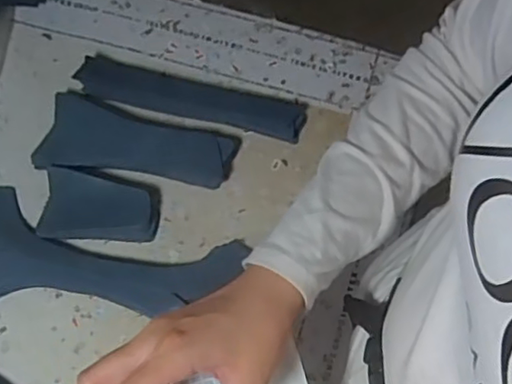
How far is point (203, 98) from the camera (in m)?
0.53
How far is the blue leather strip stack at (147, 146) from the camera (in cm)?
52.8
